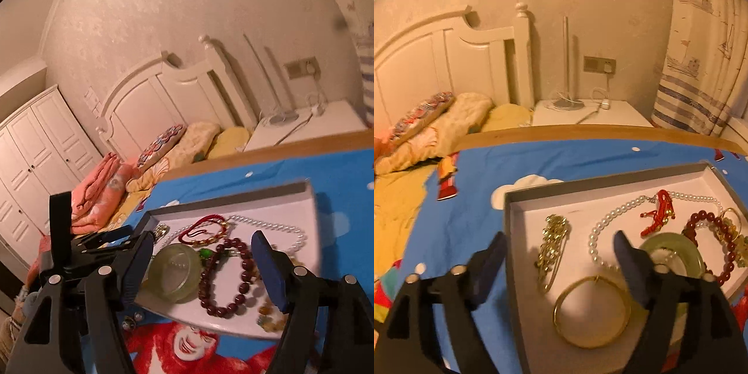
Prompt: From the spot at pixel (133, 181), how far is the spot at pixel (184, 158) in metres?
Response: 0.427

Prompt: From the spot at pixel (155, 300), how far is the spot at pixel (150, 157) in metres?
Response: 0.847

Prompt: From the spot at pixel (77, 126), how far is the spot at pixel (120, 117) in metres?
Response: 1.010

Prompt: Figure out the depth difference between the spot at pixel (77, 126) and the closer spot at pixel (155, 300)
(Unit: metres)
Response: 1.777

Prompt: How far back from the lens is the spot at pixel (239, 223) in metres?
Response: 0.235

